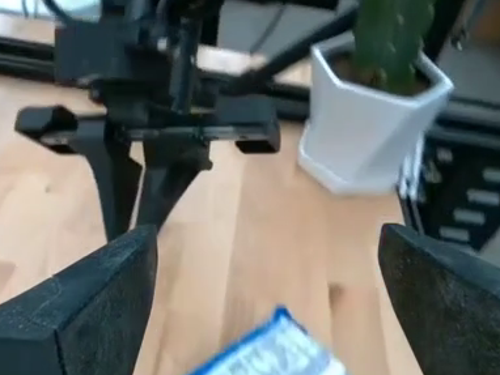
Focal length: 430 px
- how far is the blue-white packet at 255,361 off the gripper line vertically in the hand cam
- 18.1 centimeters down
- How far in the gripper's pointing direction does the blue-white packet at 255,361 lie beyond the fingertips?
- about 14.7 centimeters
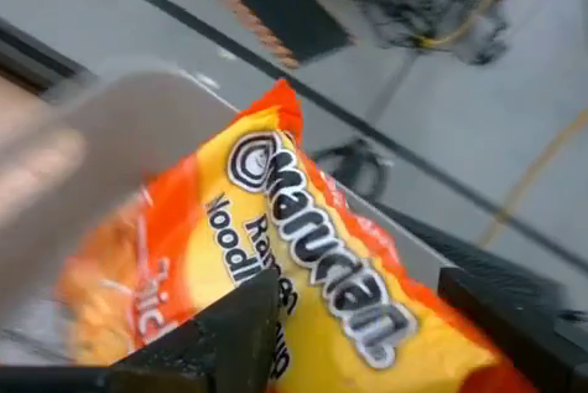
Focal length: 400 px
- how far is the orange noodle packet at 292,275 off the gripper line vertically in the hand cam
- 1.0 centimeters up
